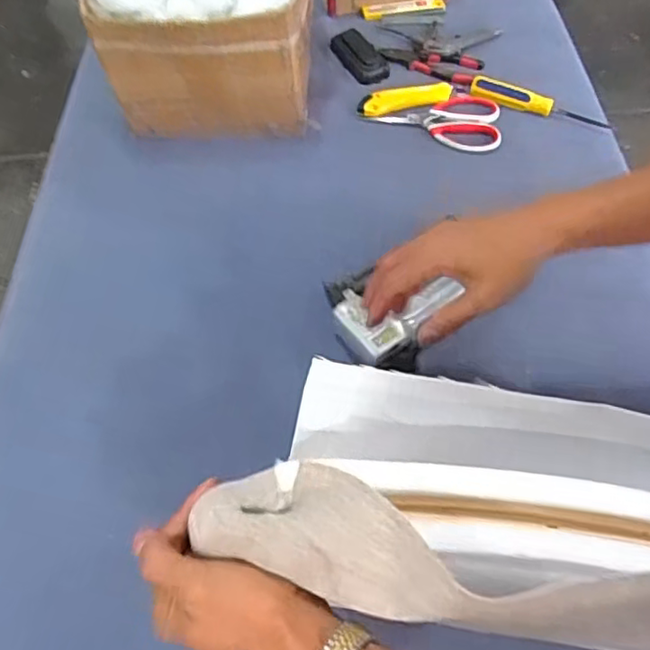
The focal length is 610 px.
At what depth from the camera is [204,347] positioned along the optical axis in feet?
2.17

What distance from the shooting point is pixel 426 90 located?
2.717 feet

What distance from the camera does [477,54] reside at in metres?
0.86

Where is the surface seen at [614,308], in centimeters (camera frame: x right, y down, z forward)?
(32.3, -2.0, 67.4)

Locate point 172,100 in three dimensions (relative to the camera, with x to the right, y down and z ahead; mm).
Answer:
(-190, -281, 737)

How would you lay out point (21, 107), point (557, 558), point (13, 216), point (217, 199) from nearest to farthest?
point (557, 558), point (217, 199), point (13, 216), point (21, 107)

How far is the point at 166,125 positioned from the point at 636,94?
1.65m

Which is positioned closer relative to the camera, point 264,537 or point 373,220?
point 264,537

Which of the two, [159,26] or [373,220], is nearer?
[159,26]

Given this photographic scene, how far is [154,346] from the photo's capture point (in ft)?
2.17

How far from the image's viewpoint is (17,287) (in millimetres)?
676

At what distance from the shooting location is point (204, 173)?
75.4cm

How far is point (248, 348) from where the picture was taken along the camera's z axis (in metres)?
0.66

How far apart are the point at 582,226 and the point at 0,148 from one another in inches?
77.38

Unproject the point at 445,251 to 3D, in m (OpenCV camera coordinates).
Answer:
(0.089, -0.055, 0.446)

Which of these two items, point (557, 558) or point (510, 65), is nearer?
point (557, 558)

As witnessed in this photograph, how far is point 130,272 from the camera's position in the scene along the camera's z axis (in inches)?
27.25

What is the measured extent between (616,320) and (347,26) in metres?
0.59

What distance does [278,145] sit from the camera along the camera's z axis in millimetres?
786

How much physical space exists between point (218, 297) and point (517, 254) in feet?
1.19

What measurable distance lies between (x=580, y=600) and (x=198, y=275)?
50.1 centimetres

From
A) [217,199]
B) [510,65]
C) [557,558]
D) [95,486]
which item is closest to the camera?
[557,558]

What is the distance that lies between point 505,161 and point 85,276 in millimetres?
536
